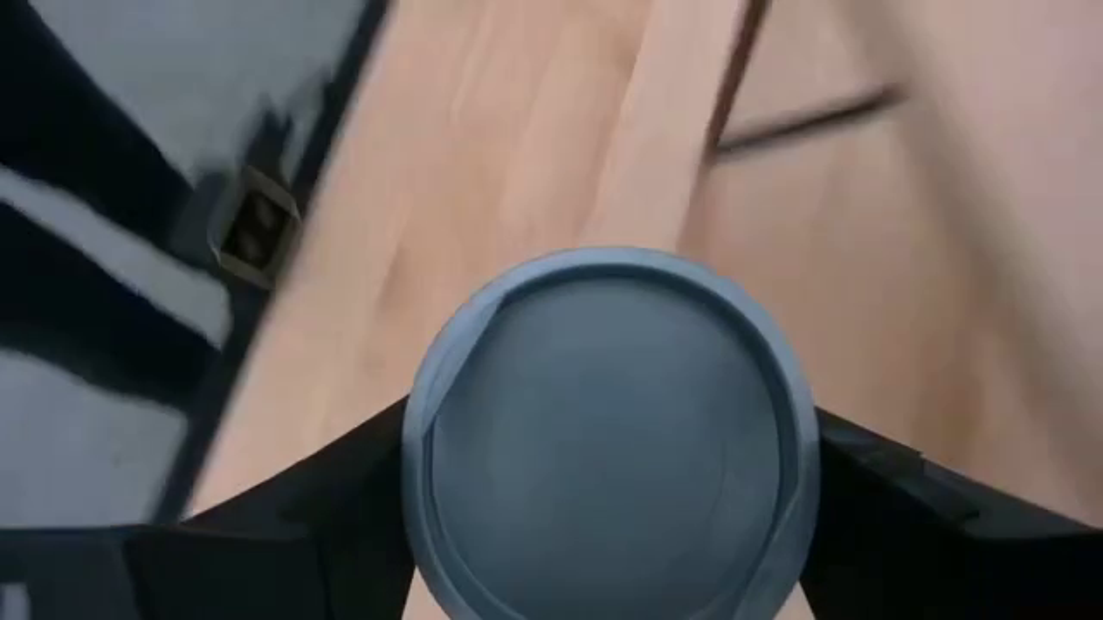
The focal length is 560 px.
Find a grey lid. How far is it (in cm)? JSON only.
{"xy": [610, 458], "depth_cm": 9.5}
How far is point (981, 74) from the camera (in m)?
0.27
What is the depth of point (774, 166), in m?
0.28
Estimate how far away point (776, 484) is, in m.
0.09
